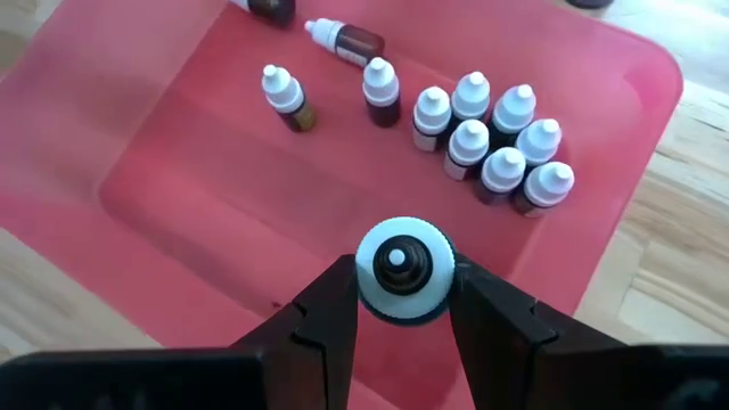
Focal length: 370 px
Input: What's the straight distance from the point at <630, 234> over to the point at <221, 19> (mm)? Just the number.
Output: 271
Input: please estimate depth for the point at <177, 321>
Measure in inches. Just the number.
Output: 8.0
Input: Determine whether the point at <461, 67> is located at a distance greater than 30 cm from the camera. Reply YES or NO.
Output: NO.
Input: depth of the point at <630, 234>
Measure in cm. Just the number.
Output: 18.4
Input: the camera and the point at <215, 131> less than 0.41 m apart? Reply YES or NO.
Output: YES.
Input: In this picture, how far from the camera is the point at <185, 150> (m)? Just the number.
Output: 0.223
